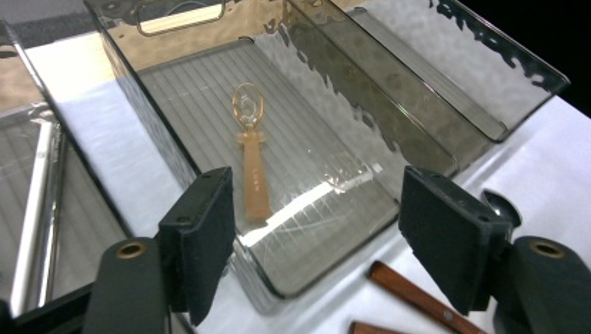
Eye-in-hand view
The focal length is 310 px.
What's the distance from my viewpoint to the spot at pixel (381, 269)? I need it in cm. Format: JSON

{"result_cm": 22.9}

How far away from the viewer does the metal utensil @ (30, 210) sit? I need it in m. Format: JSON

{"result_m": 0.204}

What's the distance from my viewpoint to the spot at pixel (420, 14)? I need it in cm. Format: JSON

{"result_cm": 38.2}

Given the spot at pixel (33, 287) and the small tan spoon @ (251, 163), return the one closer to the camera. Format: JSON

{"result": "spot at pixel (33, 287)"}

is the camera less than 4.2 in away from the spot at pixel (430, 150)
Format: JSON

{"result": false}

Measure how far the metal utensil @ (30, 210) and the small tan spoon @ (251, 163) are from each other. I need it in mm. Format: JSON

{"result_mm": 153}

